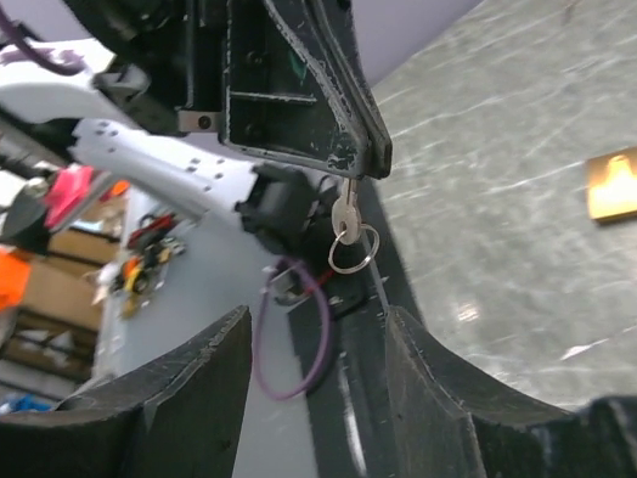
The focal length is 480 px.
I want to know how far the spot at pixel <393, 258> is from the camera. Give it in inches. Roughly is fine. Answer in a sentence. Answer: Relative to the camera, the spot at pixel <393, 258> sits at a depth of 22 inches.
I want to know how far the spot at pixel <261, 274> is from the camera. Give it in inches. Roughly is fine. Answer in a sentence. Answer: Relative to the camera, the spot at pixel <261, 274> sits at a depth of 27 inches.
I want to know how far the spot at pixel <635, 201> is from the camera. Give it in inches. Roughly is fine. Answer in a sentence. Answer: Relative to the camera, the spot at pixel <635, 201> sits at a depth of 15 inches.
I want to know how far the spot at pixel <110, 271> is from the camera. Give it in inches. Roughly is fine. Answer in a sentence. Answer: Relative to the camera, the spot at pixel <110, 271> sits at a depth of 39 inches.
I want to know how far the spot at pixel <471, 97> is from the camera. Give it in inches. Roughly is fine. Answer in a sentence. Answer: Relative to the camera, the spot at pixel <471, 97> sits at a depth of 23 inches.
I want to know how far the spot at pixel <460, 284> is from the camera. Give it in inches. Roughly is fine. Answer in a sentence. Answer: Relative to the camera, the spot at pixel <460, 284> sits at a depth of 19 inches.
